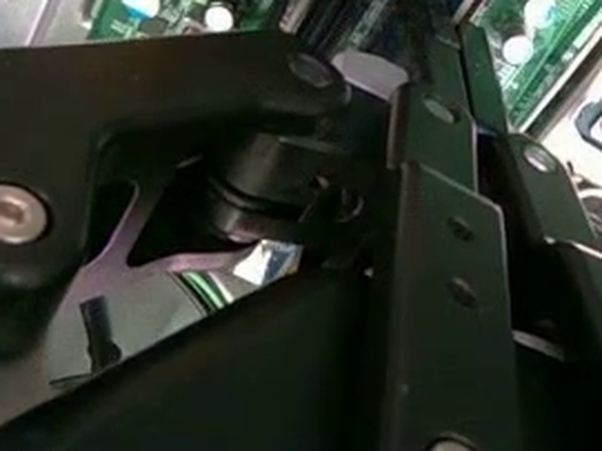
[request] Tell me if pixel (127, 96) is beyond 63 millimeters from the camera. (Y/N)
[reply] Y
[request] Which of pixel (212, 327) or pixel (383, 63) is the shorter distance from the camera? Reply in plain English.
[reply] Pixel (212, 327) is closer to the camera.
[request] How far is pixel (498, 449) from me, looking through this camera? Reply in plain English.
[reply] 70 millimeters.
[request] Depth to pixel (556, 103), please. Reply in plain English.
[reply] Roughly 183 millimeters from the viewpoint.
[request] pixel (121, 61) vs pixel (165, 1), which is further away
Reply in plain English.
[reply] Pixel (165, 1) is the farther one.
